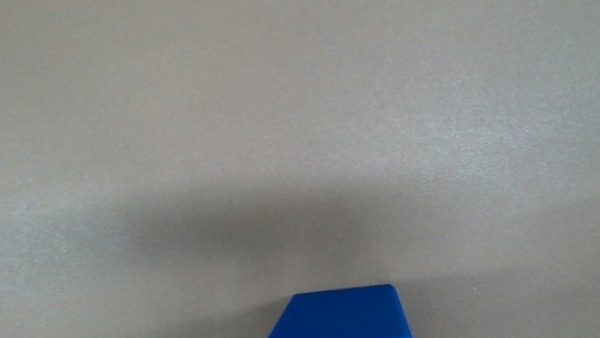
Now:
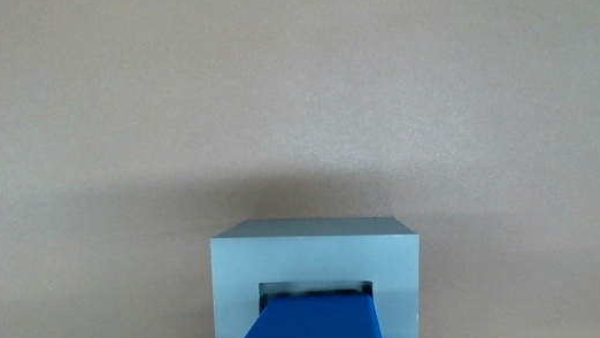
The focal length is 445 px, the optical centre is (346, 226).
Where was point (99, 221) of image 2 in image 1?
[544, 189]
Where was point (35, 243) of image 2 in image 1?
[453, 230]
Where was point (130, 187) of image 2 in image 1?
[587, 135]
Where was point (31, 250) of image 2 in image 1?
[448, 241]
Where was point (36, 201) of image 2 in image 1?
[453, 171]
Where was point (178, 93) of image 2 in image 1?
out of view
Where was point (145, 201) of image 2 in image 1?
out of view
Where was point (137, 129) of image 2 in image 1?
[595, 49]
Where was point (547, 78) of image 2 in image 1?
out of view
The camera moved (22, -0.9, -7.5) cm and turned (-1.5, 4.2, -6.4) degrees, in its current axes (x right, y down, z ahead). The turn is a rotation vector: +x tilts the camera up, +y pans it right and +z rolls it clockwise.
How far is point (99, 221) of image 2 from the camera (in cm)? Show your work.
Match in image 1: (544, 189)
Lens distortion: small
Corrected for the turn = (544, 189) rotated by (1.5, -4.2, 6.4) degrees = (510, 198)
Parallax in x = 510 - 99 = 411 px
Pixels from centre = 510 - 346 = 164 px
Depth = (focal length * move right - pixels from centre * move ahead) / parallax = (445 * 22 - 164 * (-7.5)) / 411 = (9790 - (-1230)) / 411 = 11020 / 411 = 26.8 cm
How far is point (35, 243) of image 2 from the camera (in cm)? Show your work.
Match in image 1: (453, 230)
Lens distortion: small
Corrected for the turn = (453, 230) rotated by (1.5, -4.2, 6.4) degrees = (419, 228)
Parallax in x = 419 - 35 = 384 px
Pixels from centre = 419 - 346 = 73 px
Depth = (focal length * move right - pixels from centre * move ahead) / parallax = (445 * 22 - 73 * (-7.5)) / 384 = (9790 - (-547.5)) / 384 = 10337.5 / 384 = 26.9 cm
